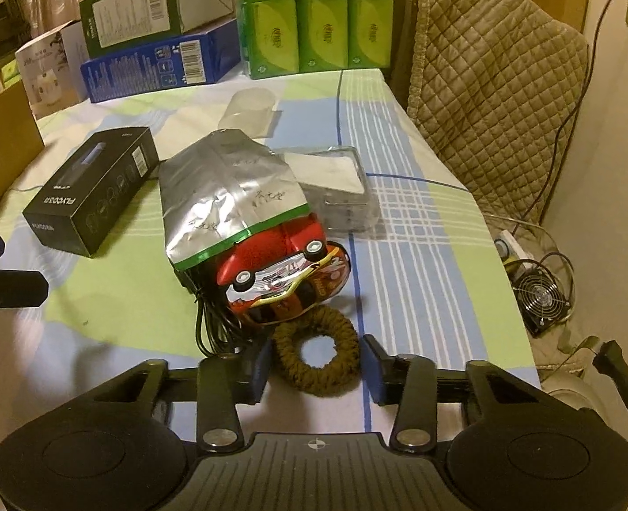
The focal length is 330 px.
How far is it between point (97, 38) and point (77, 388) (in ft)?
1.884

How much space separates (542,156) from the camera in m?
0.587

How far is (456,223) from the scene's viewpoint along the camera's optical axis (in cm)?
24.0

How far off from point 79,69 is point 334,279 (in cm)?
70.6

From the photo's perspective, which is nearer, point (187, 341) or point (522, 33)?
point (187, 341)

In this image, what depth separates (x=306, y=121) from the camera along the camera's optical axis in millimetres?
349

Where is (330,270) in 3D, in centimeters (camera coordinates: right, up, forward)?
(0.8, -0.8, 16.4)

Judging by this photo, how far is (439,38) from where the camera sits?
0.478m

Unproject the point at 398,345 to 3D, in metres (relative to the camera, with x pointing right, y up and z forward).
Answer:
(0.046, -0.049, 0.172)

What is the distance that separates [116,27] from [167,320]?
52.8 cm

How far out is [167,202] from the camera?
0.655ft

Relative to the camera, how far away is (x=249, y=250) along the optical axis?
171mm

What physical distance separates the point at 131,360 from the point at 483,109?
69.3 cm

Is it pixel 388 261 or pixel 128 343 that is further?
pixel 388 261

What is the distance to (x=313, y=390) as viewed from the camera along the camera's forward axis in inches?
5.92

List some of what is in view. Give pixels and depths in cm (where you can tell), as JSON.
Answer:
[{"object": "floor fan", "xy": [542, 303], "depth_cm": 51.0}, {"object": "quilt-covered chair", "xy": [494, 90], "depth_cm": 52.5}, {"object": "shiny snack packet", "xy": [230, 192], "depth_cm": 17.7}, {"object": "clear plastic box", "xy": [344, 197]}, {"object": "red toy car", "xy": [278, 258], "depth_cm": 17.7}, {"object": "translucent cup", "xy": [249, 112], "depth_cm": 36.6}]

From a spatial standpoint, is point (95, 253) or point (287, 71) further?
point (287, 71)

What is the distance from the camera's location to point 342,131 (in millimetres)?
330
